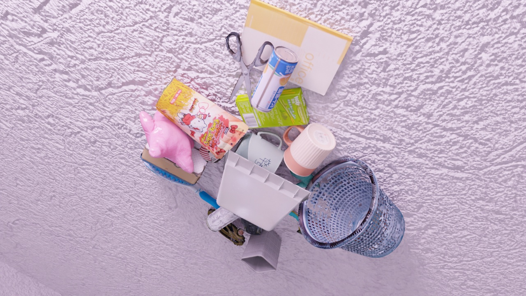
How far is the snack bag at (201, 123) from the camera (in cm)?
89.9
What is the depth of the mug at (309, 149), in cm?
88.5
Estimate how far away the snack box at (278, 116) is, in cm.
86.2
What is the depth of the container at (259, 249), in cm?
121.9
